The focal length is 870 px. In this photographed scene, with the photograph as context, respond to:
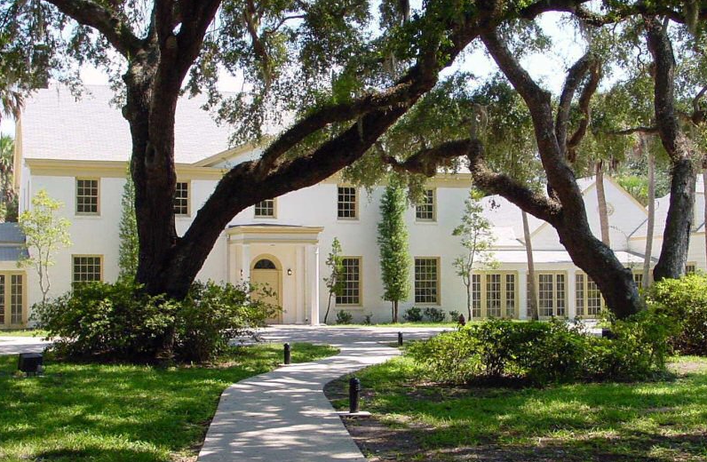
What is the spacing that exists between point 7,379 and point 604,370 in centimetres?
858

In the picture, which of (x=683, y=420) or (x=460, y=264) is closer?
(x=683, y=420)

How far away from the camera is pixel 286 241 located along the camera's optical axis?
30312 millimetres

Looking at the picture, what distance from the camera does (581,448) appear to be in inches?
312

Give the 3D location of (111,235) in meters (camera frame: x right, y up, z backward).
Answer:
(-8.39, -0.16, -30.42)

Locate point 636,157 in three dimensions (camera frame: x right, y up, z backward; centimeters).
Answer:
(1145, 297, -3500)

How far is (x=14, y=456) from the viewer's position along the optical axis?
7546mm

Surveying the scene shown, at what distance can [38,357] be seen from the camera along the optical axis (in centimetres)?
1321

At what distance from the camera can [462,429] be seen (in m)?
8.96

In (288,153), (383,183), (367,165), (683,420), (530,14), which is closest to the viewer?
(683,420)

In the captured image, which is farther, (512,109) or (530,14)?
(512,109)

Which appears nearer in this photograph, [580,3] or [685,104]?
[580,3]

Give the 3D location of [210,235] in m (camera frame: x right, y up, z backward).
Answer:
(-2.57, -0.08, -15.79)

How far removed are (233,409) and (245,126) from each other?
33.2 feet

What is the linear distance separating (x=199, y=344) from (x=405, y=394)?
17.0 feet

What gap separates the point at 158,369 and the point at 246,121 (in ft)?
21.9

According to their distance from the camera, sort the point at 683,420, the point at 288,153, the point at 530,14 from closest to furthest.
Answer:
the point at 683,420, the point at 530,14, the point at 288,153

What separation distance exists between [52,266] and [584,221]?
20.3 metres

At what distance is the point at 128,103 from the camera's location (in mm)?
16055

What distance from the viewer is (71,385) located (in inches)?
476

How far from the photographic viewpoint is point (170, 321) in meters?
15.1

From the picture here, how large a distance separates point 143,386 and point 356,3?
8.57 meters

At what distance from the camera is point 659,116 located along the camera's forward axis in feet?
57.2
